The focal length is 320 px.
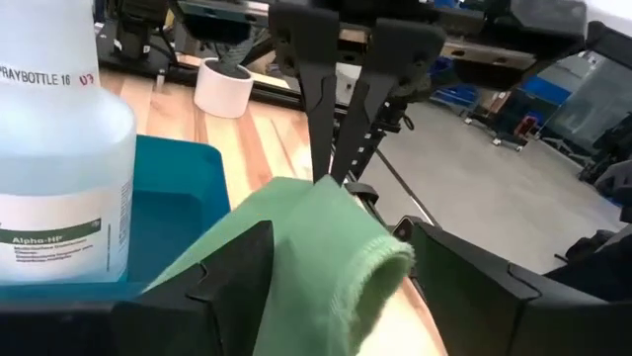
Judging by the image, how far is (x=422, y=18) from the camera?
0.142m

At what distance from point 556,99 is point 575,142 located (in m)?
0.629

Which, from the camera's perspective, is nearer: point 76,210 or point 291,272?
point 291,272

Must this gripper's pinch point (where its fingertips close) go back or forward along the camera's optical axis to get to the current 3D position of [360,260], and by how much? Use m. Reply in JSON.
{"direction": "back", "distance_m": 0.023}

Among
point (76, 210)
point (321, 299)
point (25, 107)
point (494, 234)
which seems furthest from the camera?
point (494, 234)

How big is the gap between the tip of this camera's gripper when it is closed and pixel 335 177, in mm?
37

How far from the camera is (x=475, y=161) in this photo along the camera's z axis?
3.604m

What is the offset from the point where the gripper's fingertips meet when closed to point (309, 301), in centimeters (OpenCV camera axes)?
(-1.3, 1.6, -1.7)

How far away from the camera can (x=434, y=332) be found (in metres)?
0.353

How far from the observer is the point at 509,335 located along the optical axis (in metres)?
0.061

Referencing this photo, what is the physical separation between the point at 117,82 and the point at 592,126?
5248 mm

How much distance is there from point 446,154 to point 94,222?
361.8cm

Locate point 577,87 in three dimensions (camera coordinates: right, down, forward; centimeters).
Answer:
(332.7, -120.5, 406.1)

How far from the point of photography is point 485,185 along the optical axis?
312.7 centimetres

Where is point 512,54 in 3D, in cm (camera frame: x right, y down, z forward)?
(9.1, -5.9, 14.8)

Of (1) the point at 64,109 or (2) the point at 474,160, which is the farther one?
(2) the point at 474,160

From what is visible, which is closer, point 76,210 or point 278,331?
point 278,331

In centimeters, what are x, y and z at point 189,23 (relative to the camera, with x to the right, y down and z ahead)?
(-6.9, -8.5, 17.1)

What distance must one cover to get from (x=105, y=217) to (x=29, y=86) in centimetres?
7.9

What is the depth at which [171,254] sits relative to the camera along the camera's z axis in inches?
12.20

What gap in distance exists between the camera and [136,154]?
0.341 meters

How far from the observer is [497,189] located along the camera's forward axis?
10.369 ft

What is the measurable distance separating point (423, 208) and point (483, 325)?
7.960 feet

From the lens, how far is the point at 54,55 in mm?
139

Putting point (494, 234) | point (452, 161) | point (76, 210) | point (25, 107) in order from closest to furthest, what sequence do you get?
point (25, 107), point (76, 210), point (494, 234), point (452, 161)

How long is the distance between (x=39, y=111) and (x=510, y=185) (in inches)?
153.34

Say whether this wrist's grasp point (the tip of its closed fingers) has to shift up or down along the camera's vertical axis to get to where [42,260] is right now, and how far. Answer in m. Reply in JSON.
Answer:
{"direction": "down", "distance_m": 0.025}
